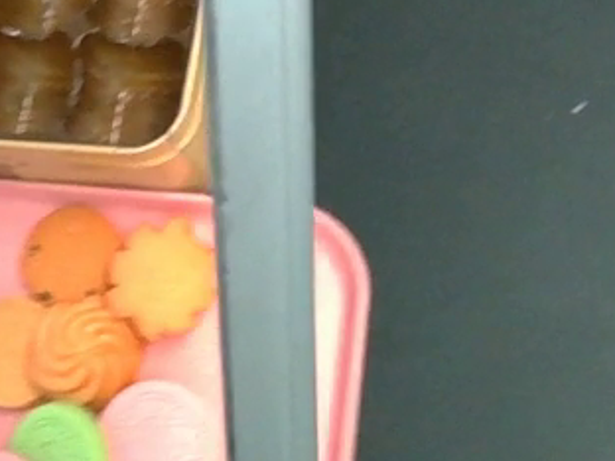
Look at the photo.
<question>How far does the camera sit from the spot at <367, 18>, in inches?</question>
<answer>approx. 13.7 in</answer>
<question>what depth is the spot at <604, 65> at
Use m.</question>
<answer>approx. 0.328 m</answer>
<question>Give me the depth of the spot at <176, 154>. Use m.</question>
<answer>approx. 0.302 m</answer>
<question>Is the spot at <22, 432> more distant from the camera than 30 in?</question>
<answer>no</answer>
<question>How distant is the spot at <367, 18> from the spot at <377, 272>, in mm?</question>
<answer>approx. 106 mm</answer>
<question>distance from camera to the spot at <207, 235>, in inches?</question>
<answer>approx. 12.7 in</answer>
